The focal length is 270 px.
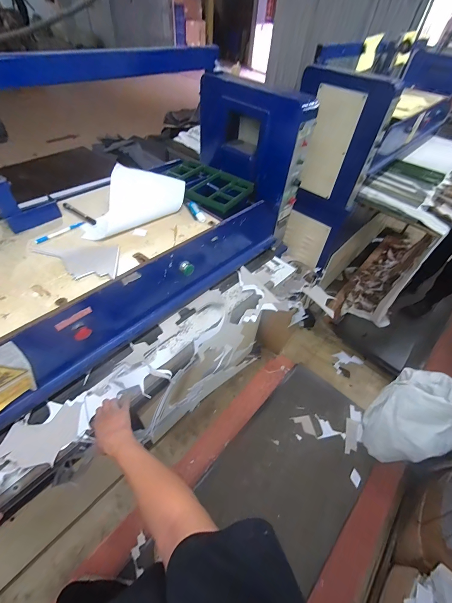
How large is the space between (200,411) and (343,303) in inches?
58.18

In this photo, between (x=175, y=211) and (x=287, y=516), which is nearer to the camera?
(x=175, y=211)

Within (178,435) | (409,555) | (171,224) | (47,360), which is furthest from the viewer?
(178,435)

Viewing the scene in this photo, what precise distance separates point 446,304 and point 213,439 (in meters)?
2.244

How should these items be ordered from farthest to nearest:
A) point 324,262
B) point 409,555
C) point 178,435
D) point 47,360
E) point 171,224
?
point 324,262 > point 178,435 > point 409,555 > point 171,224 > point 47,360

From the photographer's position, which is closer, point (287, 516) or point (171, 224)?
point (171, 224)

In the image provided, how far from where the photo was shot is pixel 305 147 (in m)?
0.934

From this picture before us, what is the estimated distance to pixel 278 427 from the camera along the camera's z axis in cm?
153.1

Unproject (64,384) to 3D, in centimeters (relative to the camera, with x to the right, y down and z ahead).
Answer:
(-42.2, 21.6, 69.8)

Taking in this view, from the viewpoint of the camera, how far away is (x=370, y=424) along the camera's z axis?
1485mm

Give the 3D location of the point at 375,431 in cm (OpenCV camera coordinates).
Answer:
(80.0, 69.2, 142.8)

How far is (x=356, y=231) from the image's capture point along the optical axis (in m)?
2.034

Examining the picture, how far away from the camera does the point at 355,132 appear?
133.4cm

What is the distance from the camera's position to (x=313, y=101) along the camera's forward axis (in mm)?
846

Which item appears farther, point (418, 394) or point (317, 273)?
point (317, 273)

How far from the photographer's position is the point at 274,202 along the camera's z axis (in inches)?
41.45

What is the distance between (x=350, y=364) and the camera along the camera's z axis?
202.3cm

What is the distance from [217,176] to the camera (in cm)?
105.8

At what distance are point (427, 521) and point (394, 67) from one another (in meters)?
2.797

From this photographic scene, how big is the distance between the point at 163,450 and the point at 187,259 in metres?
1.310

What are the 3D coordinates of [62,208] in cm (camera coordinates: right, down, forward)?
(-50.7, -28.7, 82.8)

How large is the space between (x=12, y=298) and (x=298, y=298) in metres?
1.570

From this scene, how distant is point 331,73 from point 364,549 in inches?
92.17
